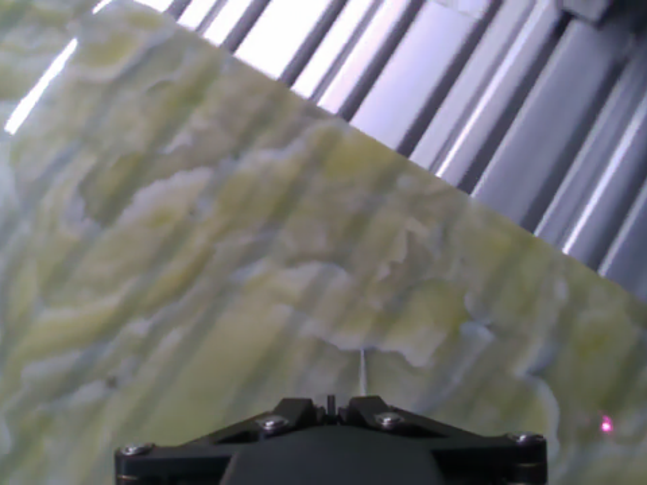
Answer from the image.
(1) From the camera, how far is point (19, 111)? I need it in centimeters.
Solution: 34.8 cm
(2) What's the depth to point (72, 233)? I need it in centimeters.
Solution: 33.3 cm
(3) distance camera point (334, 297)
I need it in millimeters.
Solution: 323 mm
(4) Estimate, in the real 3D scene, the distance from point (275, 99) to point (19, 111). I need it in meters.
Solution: 0.143 m
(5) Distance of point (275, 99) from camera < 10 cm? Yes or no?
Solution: no
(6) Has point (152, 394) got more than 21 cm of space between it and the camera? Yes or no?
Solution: yes
